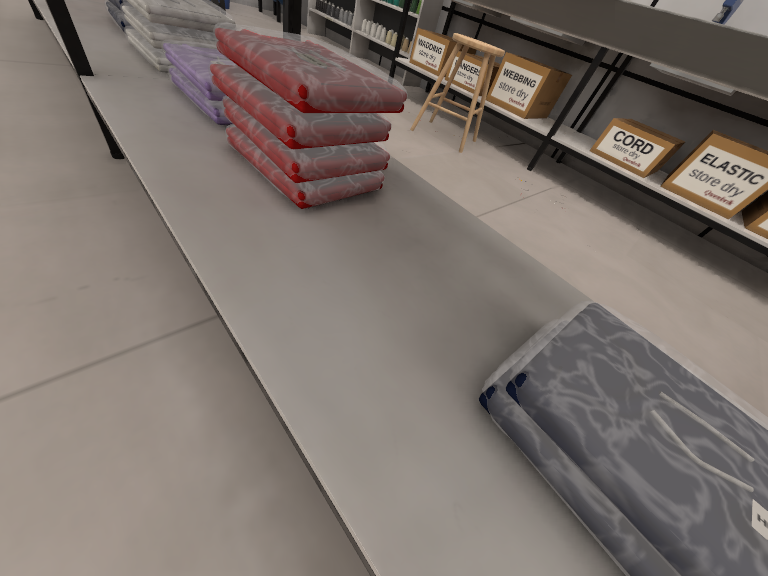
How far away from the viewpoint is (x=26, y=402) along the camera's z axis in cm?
49.7

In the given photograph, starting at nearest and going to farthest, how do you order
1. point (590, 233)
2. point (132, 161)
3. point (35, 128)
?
point (132, 161) < point (35, 128) < point (590, 233)

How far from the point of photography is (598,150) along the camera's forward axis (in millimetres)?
1843

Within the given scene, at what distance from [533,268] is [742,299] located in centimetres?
169.7

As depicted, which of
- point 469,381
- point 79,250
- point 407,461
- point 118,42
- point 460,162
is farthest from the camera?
point 460,162

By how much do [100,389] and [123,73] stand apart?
1008 millimetres

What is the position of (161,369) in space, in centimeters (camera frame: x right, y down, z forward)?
(-45.8, 16.8, 58.5)

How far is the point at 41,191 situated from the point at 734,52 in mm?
1584

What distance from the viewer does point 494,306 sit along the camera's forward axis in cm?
59.0

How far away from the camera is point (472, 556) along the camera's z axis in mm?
305

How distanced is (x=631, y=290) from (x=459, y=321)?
4.004 feet

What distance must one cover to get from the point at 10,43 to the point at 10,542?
2322mm

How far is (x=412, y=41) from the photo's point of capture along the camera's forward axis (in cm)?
278.3

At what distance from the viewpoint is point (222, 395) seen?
0.58 metres

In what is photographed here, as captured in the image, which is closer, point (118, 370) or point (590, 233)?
point (118, 370)

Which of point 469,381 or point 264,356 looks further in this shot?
point 469,381

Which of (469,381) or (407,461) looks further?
(469,381)

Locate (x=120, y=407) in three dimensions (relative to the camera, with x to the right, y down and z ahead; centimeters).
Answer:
(-48.6, 22.0, 52.5)

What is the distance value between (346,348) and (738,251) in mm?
2892

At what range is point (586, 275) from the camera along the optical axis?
1.27m

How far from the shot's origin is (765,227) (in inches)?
57.71

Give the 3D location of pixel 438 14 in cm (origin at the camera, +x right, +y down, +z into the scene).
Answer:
(52.8, -264.8, 275.4)

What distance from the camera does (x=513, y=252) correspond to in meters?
0.76
